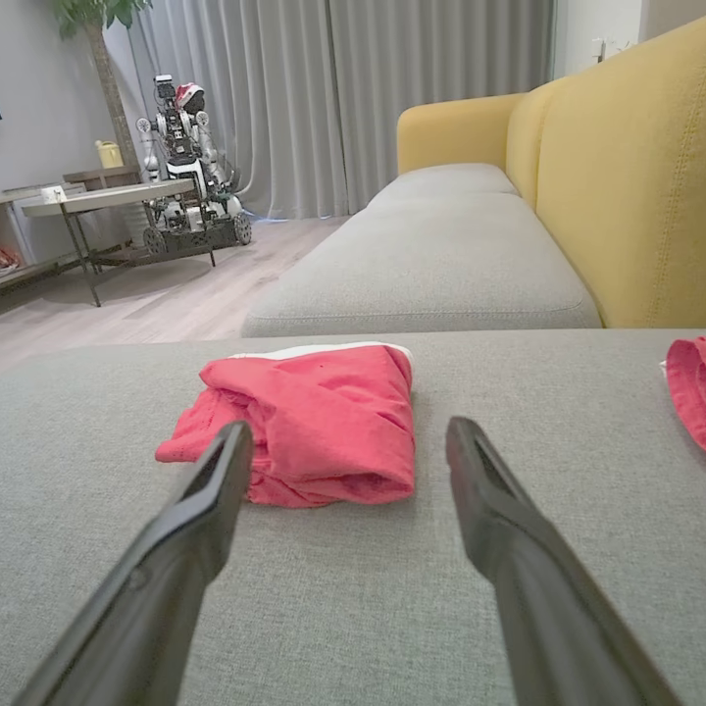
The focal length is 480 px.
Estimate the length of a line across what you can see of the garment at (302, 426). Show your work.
Physical size ≈ 16.0 cm
Edges: (172, 434), (413, 421)
Size in pixels = √((413 − 172)² + (434 − 421)²) = 241 px
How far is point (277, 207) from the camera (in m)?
4.073
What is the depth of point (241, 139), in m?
3.878
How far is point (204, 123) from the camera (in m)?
2.964
